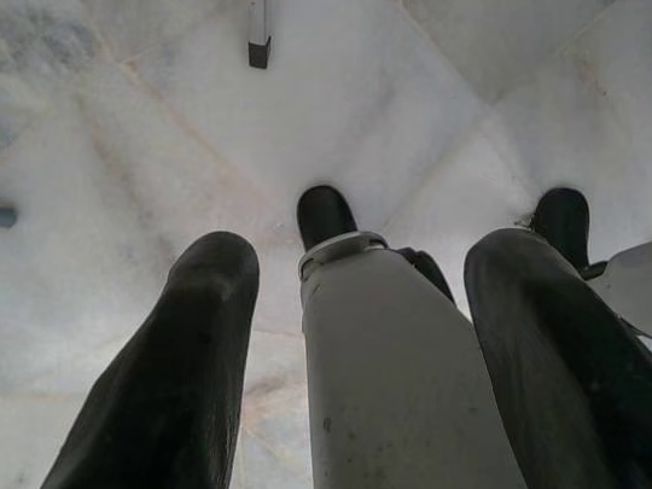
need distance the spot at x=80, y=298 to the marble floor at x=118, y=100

I'd say 25.3 cm.

